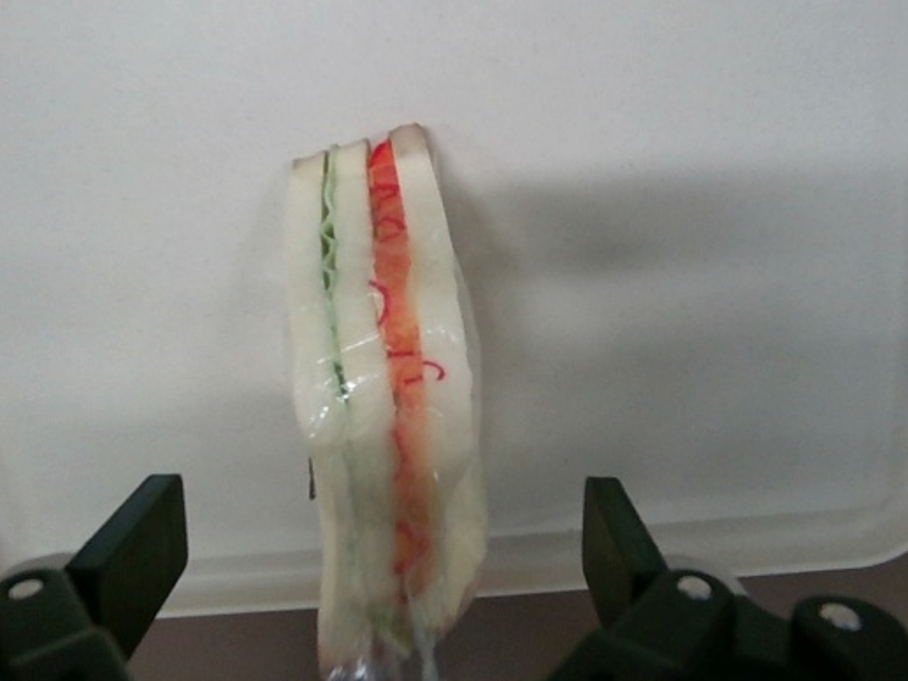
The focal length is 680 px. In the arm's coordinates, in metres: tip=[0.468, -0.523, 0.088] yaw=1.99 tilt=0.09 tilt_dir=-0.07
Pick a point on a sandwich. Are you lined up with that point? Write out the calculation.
Sandwich: at (383, 364)
Spot straight below the gripper: (394, 462)
Offset right in the image ~ -0.004 m
Offset up in the image ~ 0.024 m
Image right, in the arm's axes = (cos(yaw), sin(yaw)) = (cos(1.99), sin(1.99)) = (-0.407, 0.913)
Image up, in the arm's axes = (-sin(yaw), cos(yaw)) = (-0.913, -0.407)
Move = offset right * image right + offset up * image up = -0.004 * (-0.407, 0.913) + 0.024 * (-0.913, -0.407) = (-0.020, -0.013) m
Target = tip + move = (0.468, -0.523) + (-0.020, -0.013) = (0.448, -0.536) m
Length of the move = sqrt((-0.020)**2 + (-0.013)**2) = 0.024 m
Lined up (within 0.02 m)? 0.024 >= 0.02, so no
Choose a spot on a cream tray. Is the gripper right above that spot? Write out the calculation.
Cream tray: at (717, 104)
Spot straight below the gripper: (394, 462)
Offset right in the image ~ 0.100 m
Offset up in the image ~ 0.088 m
Image right, in the arm's axes = (cos(yaw), sin(yaw)) = (cos(1.99), sin(1.99)) = (-0.407, 0.913)
Image up, in the arm's axes = (-sin(yaw), cos(yaw)) = (-0.913, -0.407)
Move = offset right * image right + offset up * image up = 0.100 * (-0.407, 0.913) + 0.088 * (-0.913, -0.407) = (-0.121, 0.055) m
Target = tip + move = (0.468, -0.523) + (-0.121, 0.055) = (0.347, -0.468) m
Length of the move = sqrt((-0.121)**2 + 0.055**2) = 0.133 m
Lined up (within 0.02 m)? 0.133 >= 0.02, so no
